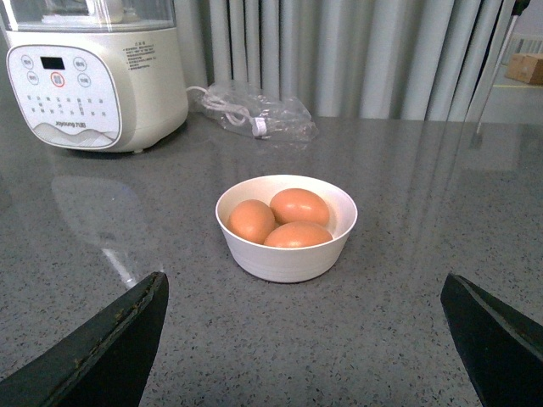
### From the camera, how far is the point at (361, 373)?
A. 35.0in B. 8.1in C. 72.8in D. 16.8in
B. 8.1in

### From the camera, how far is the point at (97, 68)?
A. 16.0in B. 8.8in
A. 16.0in

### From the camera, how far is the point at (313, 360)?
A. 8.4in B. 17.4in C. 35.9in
A. 8.4in

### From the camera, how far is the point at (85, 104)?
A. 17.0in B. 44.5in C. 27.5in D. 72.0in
A. 17.0in

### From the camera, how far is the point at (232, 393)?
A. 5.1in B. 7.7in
B. 7.7in

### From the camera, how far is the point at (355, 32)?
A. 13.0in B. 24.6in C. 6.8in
B. 24.6in

